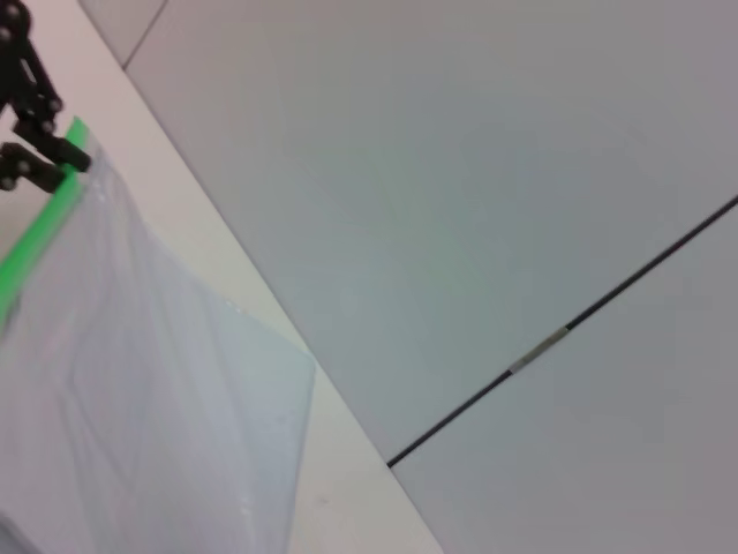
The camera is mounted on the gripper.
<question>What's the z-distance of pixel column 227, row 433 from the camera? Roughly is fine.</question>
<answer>about 0.40 m</answer>
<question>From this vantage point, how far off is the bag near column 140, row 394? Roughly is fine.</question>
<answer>about 0.37 m</answer>
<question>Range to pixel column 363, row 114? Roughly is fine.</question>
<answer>about 0.47 m</answer>
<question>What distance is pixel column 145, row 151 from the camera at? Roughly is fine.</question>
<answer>about 0.53 m</answer>
